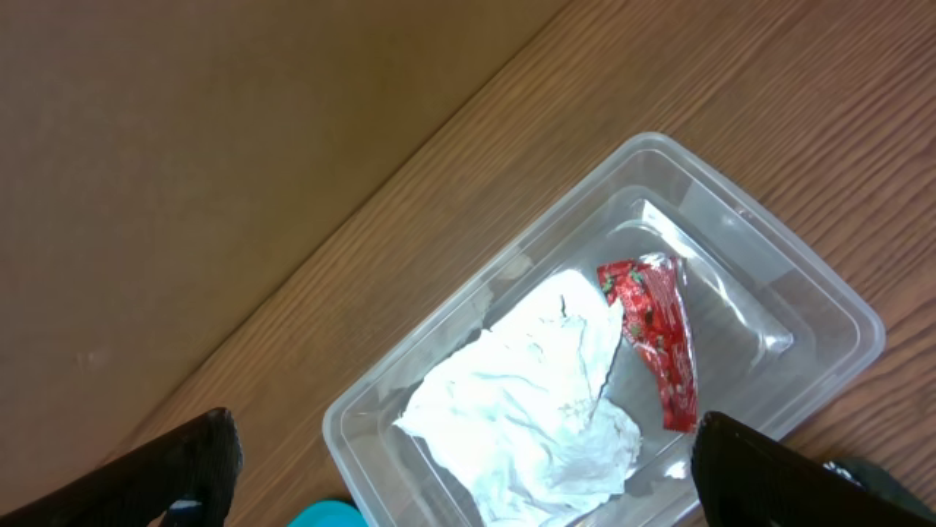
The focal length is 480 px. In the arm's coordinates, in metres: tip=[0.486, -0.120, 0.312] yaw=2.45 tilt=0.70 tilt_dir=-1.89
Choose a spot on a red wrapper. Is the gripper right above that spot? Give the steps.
Red wrapper: pixel (645, 280)
Spot straight below the gripper: (576, 384)
Gap right in the image ≈ 0.055 m
Gap up in the image ≈ 0.079 m
Image right, in the arm's axes = (cos(yaw), sin(yaw)) = (cos(2.45), sin(2.45)) = (-0.770, 0.638)
Image up, in the arm's axes = (-sin(yaw), cos(yaw)) = (-0.638, -0.770)
Move = gap right × image right + gap up × image up = 0.055 × (-0.770, 0.638) + 0.079 × (-0.638, -0.770) = (-0.093, -0.026) m
Goal = tip + move = (0.486, -0.120) + (-0.093, -0.026) = (0.393, -0.146) m
Distance to move = √((-0.093)² + (-0.026)²) = 0.097 m
Lined up (within 0.02 m)? 0.097 ≥ 0.02, so no
